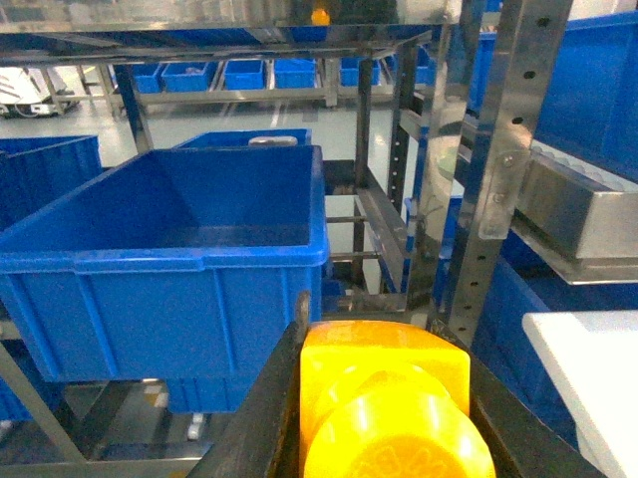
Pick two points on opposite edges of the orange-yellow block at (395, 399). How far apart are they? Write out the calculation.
Actual span: about 3.0 cm
Edges: (301, 399), (469, 399)
Span in pixels = 469 - 301 = 168 px
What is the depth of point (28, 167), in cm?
90.2
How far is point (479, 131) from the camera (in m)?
0.491
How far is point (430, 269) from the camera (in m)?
0.556
